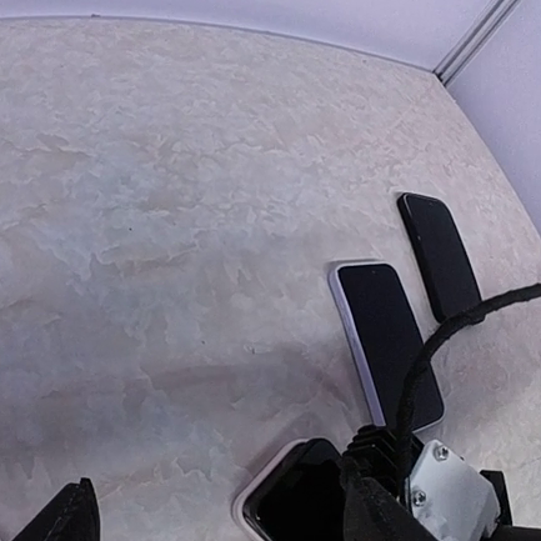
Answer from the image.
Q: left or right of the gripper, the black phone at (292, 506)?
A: right
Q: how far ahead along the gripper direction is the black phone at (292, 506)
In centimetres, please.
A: 9.0
